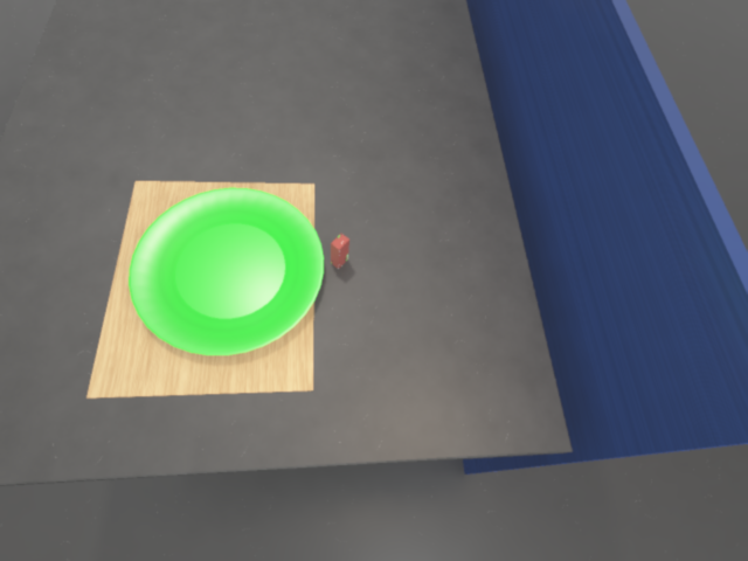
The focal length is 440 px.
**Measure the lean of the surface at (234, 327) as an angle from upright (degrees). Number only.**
74

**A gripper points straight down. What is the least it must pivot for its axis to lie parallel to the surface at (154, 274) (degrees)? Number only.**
75

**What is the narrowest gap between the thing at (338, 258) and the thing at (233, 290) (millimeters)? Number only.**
10

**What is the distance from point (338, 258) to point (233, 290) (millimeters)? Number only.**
153

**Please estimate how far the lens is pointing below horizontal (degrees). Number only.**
64

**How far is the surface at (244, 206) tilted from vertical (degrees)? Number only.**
75

